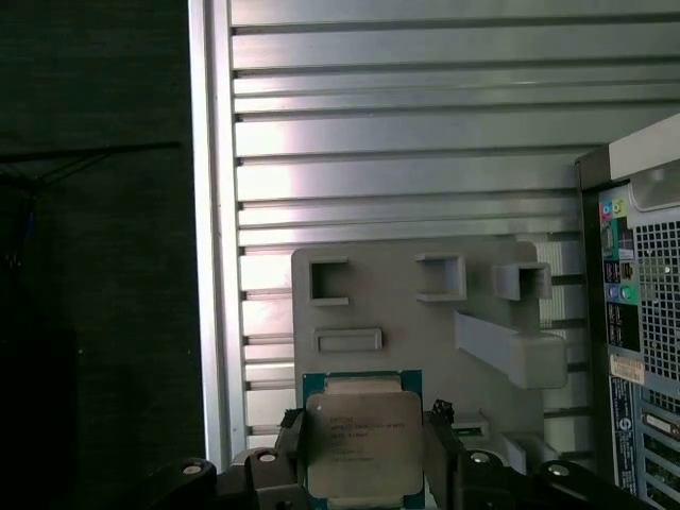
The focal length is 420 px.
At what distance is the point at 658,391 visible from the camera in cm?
30.7

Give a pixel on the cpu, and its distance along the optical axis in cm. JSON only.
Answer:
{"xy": [361, 432], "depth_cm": 15.5}

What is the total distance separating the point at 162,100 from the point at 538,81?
111.2 centimetres

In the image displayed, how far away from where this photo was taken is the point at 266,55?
37.8 cm

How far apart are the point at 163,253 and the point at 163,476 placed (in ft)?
3.878

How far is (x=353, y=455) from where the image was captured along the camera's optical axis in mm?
154

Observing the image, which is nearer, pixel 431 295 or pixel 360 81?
pixel 431 295

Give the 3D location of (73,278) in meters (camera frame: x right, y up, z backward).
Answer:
(-0.754, -0.052, -1.188)

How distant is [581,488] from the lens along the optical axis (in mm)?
99

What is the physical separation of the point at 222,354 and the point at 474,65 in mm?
346

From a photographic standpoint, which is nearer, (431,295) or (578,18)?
(431,295)

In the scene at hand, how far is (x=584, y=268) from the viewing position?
36.3cm

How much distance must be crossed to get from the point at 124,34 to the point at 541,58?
124.4 centimetres

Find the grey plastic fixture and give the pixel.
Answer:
(426, 307)

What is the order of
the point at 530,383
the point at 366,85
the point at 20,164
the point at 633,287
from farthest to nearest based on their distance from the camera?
the point at 20,164 → the point at 366,85 → the point at 633,287 → the point at 530,383

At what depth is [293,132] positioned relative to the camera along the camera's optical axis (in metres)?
0.377

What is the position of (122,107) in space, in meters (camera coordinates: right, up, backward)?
(-0.621, 0.440, -1.200)

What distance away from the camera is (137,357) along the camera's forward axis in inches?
46.56

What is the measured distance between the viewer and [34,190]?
1.083 m
